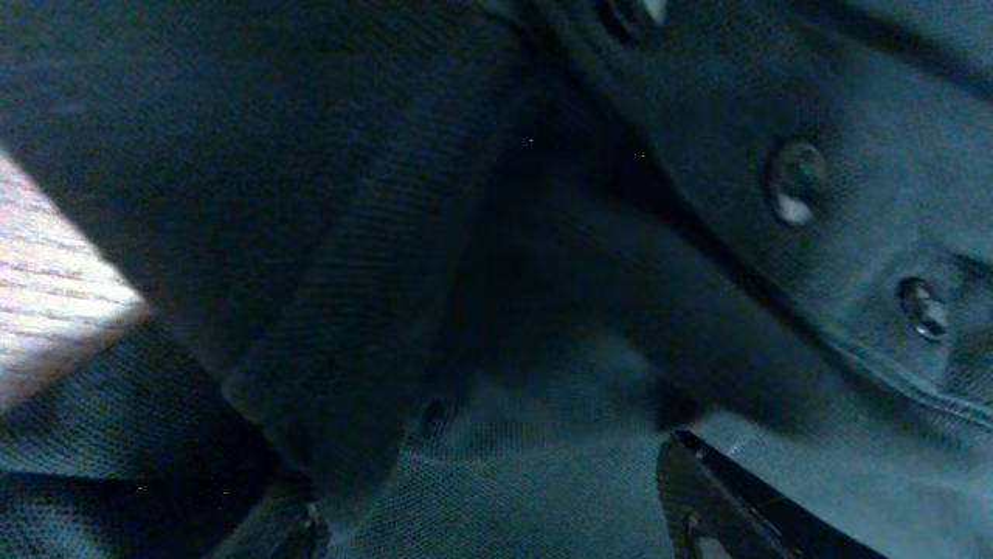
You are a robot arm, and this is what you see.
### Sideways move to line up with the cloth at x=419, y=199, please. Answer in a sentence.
My estimate is 1.2 centimeters to the left.

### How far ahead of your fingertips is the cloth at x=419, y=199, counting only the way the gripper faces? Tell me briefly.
About 0.7 centimeters, forward only.

